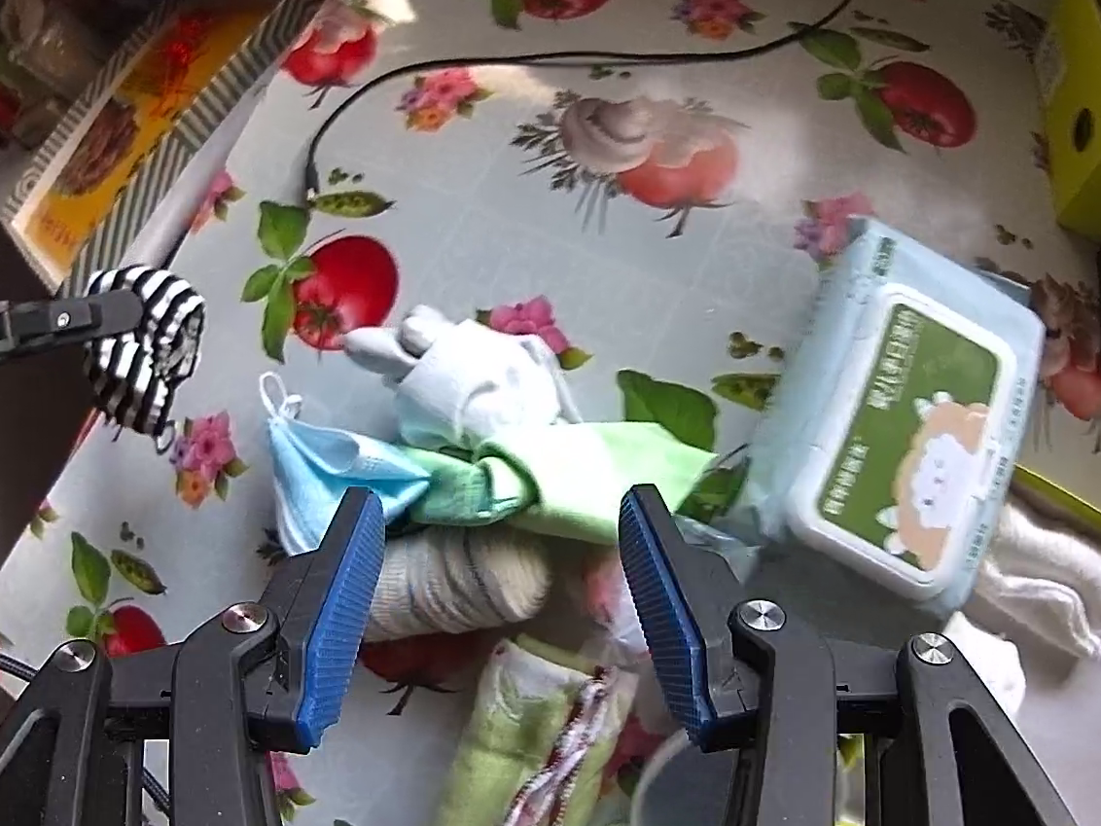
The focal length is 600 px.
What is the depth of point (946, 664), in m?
0.06
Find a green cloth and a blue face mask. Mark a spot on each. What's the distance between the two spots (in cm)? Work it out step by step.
Green cloth: pixel (559, 482), depth: about 18.3 cm
Blue face mask: pixel (316, 464), depth: about 21.3 cm
Offset in the image plane: about 8.7 cm
Depth offset = 21.3 - 18.3 = 3.0 cm
Distance = sqrt(offset in the image plane^2 + depth offset^2) = sqrt(8.7^2 + 3.0^2) = 9.2 cm
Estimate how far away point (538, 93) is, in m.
0.33
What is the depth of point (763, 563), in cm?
16.8
